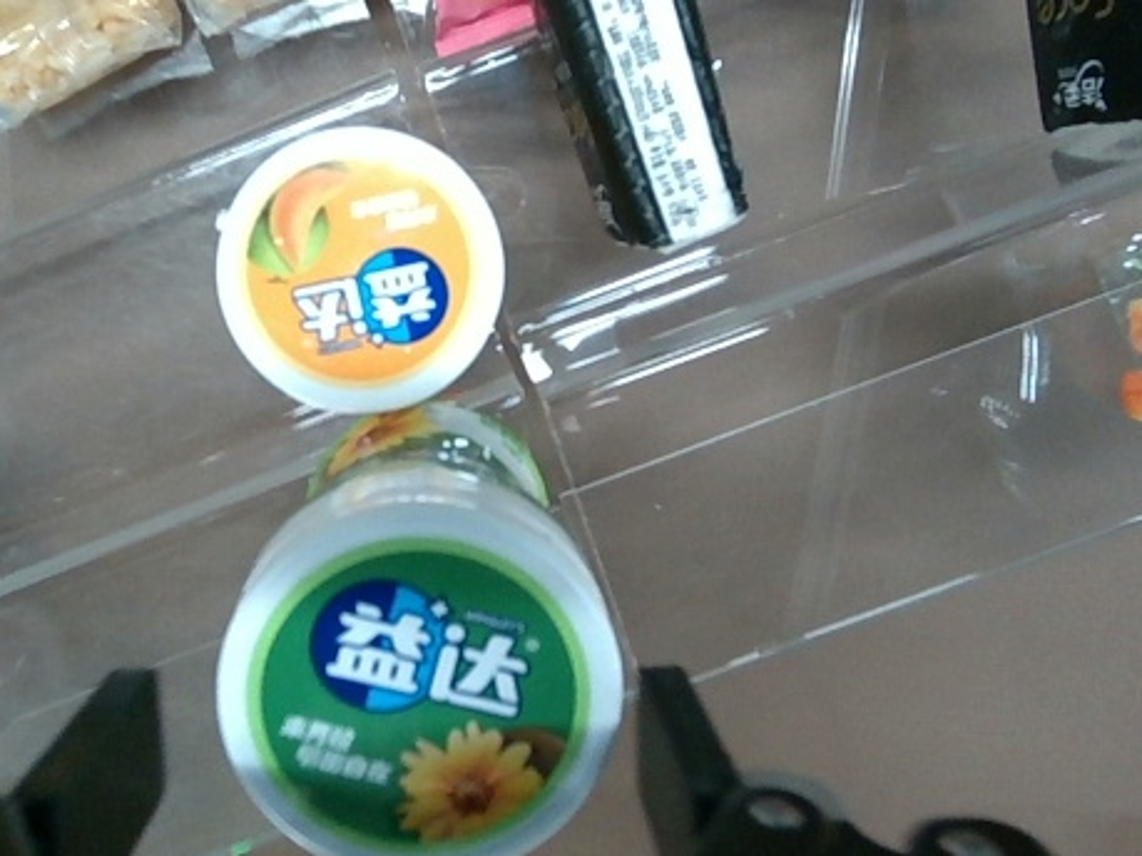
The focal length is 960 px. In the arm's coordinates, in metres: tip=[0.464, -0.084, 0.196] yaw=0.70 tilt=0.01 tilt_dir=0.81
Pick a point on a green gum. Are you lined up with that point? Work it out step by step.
Green gum: pixel (419, 693)
Going straight down, the gripper lands at: (406, 689)
Gap right in the picture ≈ 0.003 m
Gap up in the picture ≈ 0.013 m
Picture right, in the arm's axes = (cos(yaw), sin(yaw)) = (cos(0.70), sin(0.70)) = (0.765, 0.644)
Picture up, in the arm's axes = (-sin(yaw), cos(yaw)) = (-0.644, 0.765)
Move = gap right × picture right + gap up × picture up = 0.003 × (0.765, 0.644) + 0.013 × (-0.644, 0.765) = (-0.006, 0.012) m
Target = tip + move = (0.464, -0.084) + (-0.006, 0.012) = (0.458, -0.072) m
Distance to move = √((-0.006)² + 0.012²) = 0.013 m
Lined up (within 0.02 m)? 0.013 < 0.02, so yes
